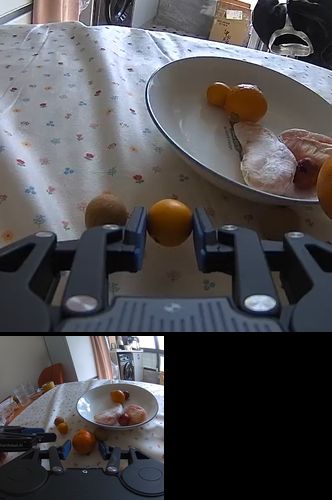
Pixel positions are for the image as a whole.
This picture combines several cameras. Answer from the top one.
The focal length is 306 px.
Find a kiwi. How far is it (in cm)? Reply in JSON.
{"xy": [106, 210], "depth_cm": 16.8}
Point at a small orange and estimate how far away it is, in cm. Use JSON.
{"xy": [169, 222], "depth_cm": 13.1}
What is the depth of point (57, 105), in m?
0.266
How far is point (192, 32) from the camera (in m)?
2.702
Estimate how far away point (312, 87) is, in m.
0.419
